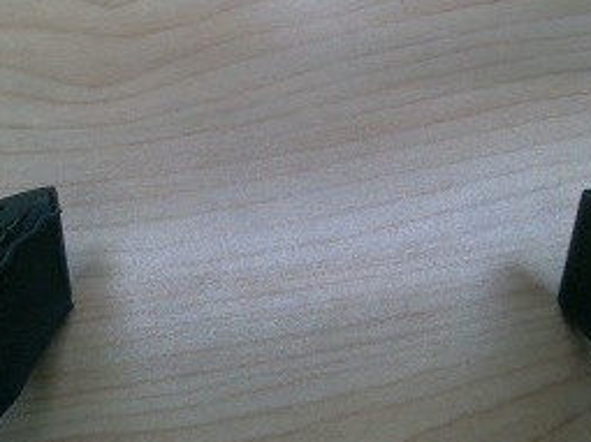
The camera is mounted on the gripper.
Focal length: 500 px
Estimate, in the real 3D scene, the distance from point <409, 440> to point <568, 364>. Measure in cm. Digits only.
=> 3.3
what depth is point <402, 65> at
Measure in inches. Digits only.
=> 4.7
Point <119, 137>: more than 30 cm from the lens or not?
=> nope
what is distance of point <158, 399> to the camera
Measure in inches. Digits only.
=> 3.5
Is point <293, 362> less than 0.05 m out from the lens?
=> nope
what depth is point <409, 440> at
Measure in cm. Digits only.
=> 8.9
